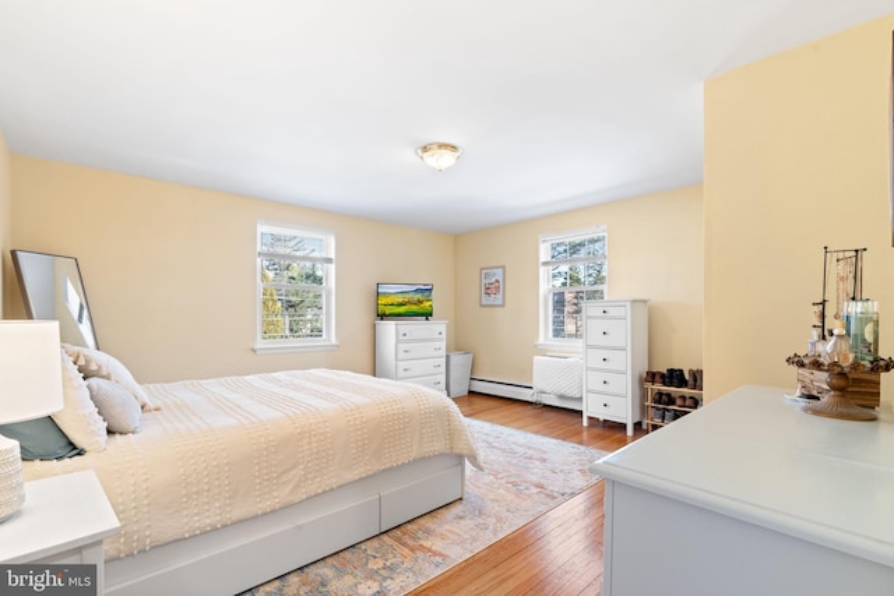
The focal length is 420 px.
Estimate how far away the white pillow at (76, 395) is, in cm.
152.6
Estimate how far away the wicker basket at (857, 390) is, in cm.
132.9
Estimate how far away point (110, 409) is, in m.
1.74
